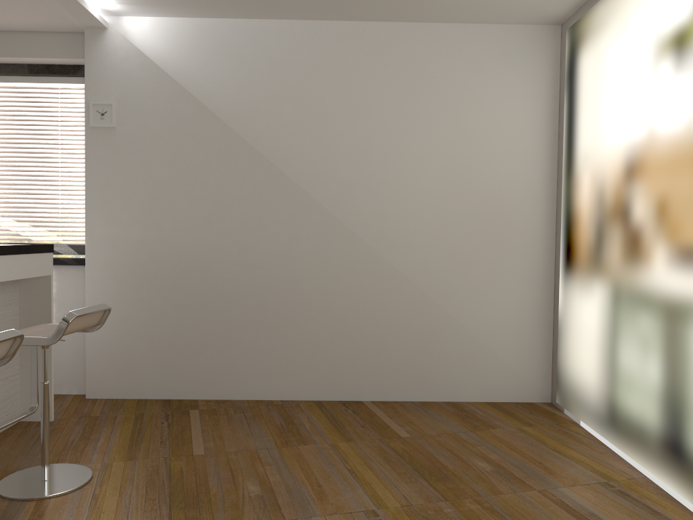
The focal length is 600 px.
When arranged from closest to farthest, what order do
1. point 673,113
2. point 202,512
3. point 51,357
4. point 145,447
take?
point 202,512 → point 673,113 → point 145,447 → point 51,357

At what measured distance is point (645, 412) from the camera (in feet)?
10.0

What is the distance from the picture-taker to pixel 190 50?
14.1 feet

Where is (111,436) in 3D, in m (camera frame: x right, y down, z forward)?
(-1.40, 1.05, 3.57)

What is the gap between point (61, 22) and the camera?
4.16m

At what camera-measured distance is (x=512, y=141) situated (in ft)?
14.3

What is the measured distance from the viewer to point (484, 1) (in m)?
3.92

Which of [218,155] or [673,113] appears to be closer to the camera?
[673,113]

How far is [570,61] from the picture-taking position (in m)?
4.11

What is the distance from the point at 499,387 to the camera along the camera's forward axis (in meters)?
4.43

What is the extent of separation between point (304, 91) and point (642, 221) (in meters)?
2.42

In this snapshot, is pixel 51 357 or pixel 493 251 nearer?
pixel 51 357

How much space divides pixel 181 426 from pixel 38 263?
1327 millimetres

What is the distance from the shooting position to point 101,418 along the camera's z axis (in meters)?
3.91

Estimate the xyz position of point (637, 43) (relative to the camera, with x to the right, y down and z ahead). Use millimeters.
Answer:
(1545, -1147, 3183)

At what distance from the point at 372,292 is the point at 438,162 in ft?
3.46

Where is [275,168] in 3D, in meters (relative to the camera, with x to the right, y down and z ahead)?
(-0.52, -0.66, 4.34)

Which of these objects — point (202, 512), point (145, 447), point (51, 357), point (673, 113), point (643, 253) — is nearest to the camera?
point (202, 512)

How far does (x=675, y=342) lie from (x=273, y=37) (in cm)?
323

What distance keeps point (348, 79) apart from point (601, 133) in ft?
5.77

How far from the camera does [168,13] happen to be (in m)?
4.20

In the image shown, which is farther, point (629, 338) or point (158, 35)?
point (158, 35)

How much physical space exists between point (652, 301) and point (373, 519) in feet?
5.70
